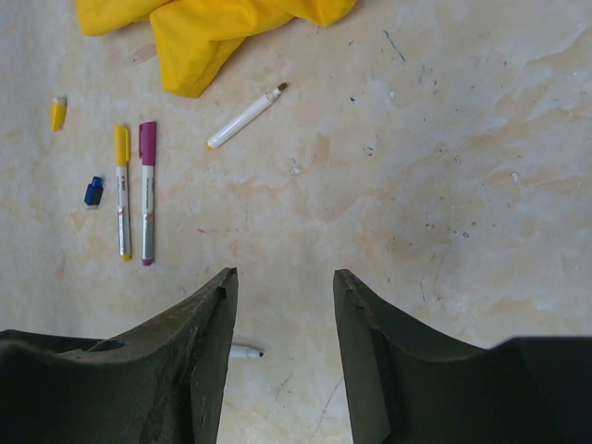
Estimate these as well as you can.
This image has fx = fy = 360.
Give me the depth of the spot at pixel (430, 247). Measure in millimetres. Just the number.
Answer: 215
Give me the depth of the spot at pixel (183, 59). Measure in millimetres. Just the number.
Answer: 268
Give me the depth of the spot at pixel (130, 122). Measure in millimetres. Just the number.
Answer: 367
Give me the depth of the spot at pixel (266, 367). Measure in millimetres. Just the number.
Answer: 296
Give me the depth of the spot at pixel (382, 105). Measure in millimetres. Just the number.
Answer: 223
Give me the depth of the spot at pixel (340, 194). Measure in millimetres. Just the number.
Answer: 245
